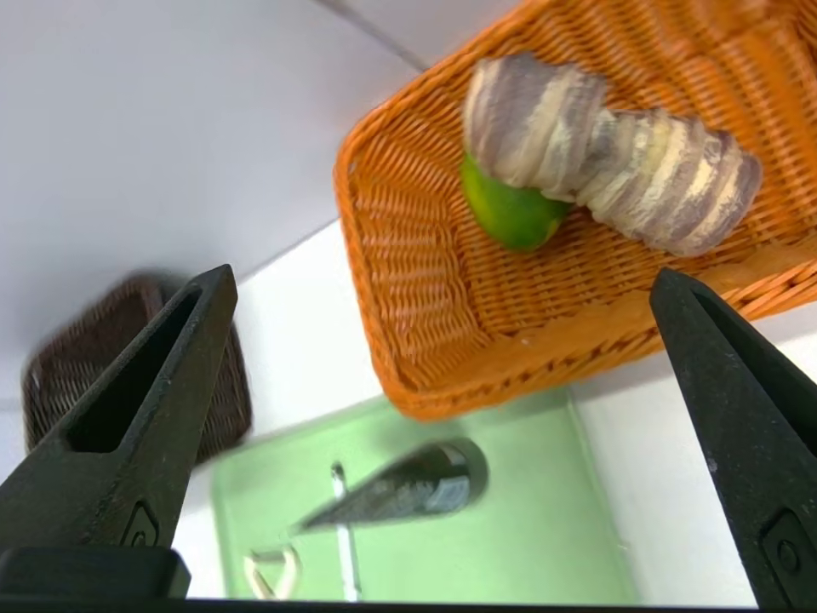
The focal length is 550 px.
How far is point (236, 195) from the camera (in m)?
0.425
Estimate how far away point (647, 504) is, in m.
0.316
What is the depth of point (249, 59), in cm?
30.0
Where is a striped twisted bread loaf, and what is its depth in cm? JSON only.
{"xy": [610, 162], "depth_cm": 26.1}
